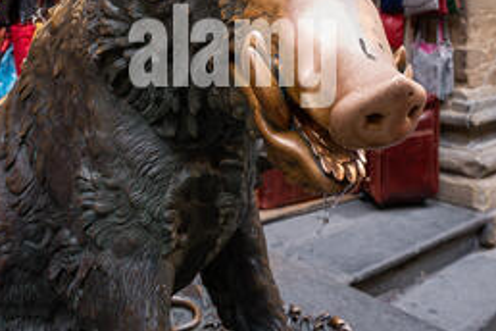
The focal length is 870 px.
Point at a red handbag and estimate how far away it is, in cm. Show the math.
Location: (406, 164)
Edges: (379, 206), (437, 101)
Size in the image = √((437 - 379)² + (206 - 101)²) = 120 px
Physical size ≈ 46.7 cm
Depth = focal length × physical size / size in the image = 870 × 46.7 / 120 = 338.6 cm
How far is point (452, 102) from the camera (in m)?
3.493
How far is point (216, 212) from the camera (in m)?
1.652
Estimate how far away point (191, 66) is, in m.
1.545
